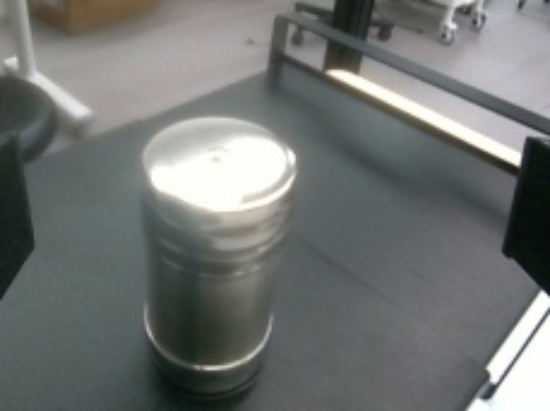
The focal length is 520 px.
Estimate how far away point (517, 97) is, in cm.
204.6
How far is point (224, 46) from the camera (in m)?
2.215
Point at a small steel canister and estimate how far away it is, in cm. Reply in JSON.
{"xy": [219, 164], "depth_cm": 12.9}
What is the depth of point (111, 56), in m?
2.075
